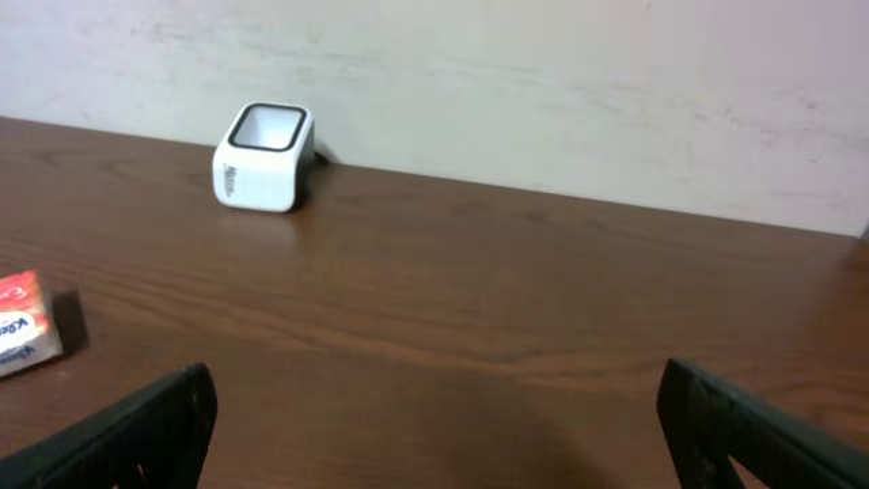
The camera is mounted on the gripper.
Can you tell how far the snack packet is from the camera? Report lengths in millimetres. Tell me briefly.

That's 266 millimetres.

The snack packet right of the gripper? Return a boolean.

false

